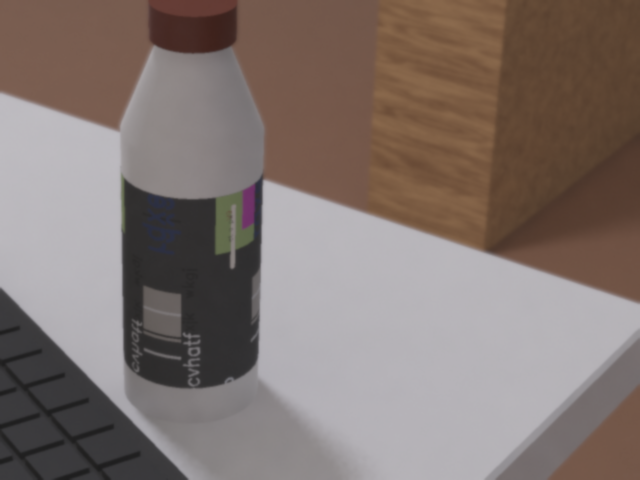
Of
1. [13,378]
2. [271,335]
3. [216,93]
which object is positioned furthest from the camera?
[271,335]

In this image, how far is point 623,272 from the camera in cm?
225.4

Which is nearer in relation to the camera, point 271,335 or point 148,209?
point 148,209

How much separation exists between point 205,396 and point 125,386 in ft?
0.116

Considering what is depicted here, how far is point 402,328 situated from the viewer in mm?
718

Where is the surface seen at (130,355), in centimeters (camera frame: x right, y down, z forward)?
(-6.9, 4.2, 65.3)

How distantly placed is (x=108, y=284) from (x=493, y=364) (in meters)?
0.163

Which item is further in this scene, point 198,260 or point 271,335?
point 271,335

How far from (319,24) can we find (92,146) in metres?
2.138

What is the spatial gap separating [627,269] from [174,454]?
66.29 inches

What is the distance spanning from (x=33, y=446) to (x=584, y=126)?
1901 millimetres

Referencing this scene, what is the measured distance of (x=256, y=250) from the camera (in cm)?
63.8

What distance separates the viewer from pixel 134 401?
0.660 meters

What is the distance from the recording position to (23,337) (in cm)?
66.9

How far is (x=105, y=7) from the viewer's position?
3.002 metres

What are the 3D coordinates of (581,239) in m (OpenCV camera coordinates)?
(0.338, -0.001, 2.328)

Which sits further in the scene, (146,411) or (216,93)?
(146,411)

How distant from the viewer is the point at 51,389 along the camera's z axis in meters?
0.638

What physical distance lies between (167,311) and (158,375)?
0.091 feet

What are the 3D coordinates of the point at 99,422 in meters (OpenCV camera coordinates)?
(-0.076, 0.063, 0.621)

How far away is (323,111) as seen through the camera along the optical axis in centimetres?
265.8

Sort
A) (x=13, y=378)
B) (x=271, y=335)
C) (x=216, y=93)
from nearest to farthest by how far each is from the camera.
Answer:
(x=216, y=93) < (x=13, y=378) < (x=271, y=335)

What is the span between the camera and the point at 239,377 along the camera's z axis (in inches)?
25.72
